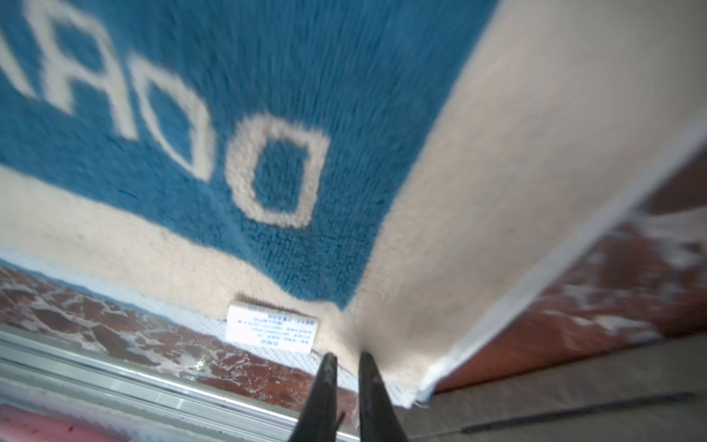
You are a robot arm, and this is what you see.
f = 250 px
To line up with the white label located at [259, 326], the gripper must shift left.
